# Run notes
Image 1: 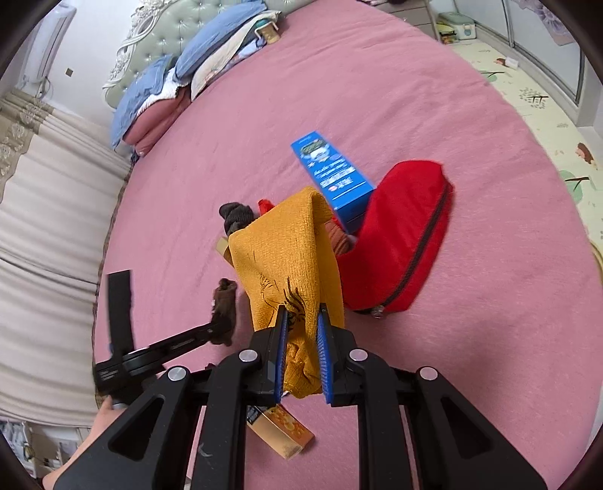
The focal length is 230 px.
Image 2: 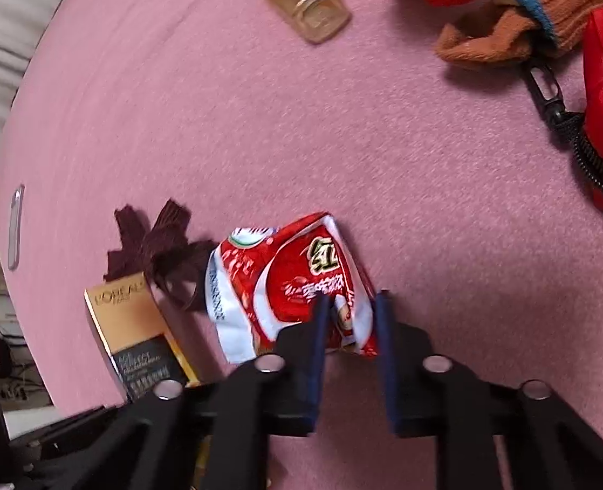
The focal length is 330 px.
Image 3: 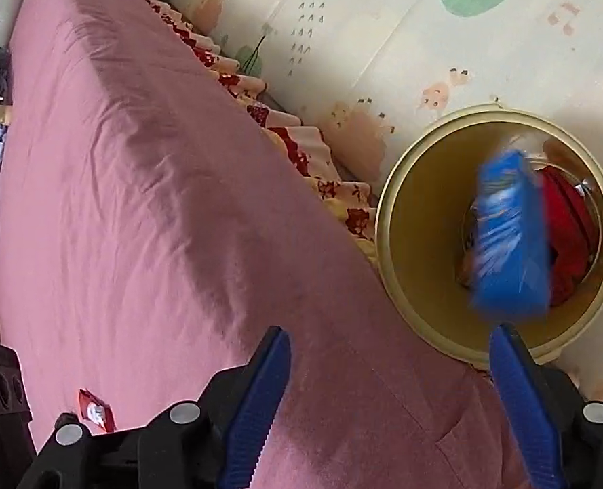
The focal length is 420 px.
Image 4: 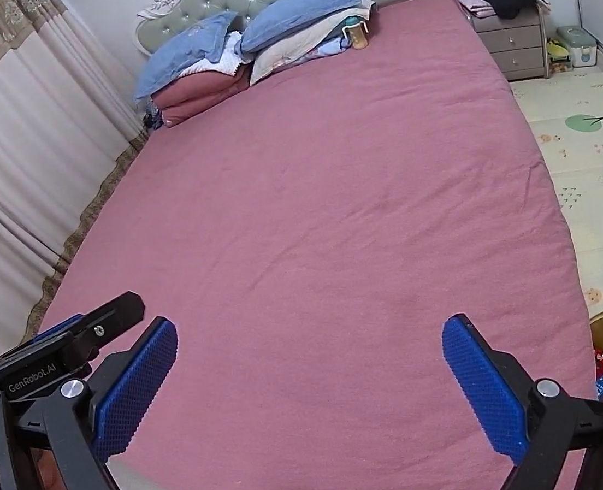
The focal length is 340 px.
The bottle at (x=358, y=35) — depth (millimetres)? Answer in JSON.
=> {"value_mm": 1264}
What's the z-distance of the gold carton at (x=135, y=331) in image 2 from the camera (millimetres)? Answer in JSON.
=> {"value_mm": 140}
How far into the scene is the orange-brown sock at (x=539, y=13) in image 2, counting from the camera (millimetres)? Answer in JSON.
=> {"value_mm": 76}
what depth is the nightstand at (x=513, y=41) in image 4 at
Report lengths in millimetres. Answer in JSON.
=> {"value_mm": 1237}
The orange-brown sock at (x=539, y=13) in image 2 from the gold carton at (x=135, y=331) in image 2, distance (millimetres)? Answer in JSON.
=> {"value_mm": 217}
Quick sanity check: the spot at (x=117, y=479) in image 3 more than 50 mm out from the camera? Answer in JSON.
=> {"value": true}
